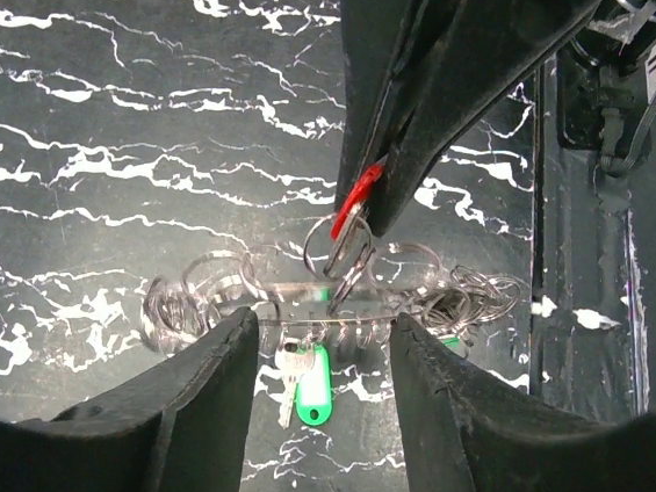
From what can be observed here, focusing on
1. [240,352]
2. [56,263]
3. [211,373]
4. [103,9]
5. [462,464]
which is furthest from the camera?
[103,9]

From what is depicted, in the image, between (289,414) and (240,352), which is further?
(289,414)

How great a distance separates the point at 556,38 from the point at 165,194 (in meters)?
0.301

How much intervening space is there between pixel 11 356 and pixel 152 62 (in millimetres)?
225

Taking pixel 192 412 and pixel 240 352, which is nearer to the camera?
pixel 192 412

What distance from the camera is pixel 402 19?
0.278ft

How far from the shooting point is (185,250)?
0.327 m

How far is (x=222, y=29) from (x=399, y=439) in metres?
0.322

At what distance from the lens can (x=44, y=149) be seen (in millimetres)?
344

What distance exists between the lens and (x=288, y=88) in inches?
14.80

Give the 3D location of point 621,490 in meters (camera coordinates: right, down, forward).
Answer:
(0.021, 0.018, 0.035)

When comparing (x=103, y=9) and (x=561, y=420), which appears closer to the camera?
(x=561, y=420)

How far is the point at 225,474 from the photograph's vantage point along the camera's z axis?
99 mm

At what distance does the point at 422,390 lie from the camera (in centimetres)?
9.3

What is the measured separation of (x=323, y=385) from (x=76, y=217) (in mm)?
195

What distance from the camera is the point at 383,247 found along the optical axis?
0.338m

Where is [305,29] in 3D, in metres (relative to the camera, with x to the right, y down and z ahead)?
(-0.017, -0.169, 0.395)

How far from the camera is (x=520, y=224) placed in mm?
353

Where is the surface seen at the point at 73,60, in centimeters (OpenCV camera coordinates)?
(-18.7, -13.6, 37.0)

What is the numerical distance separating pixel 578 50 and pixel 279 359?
328 millimetres

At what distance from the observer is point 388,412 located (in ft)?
0.994

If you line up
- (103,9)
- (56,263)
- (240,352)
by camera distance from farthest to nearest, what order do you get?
(103,9)
(56,263)
(240,352)

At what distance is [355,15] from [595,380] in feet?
1.030
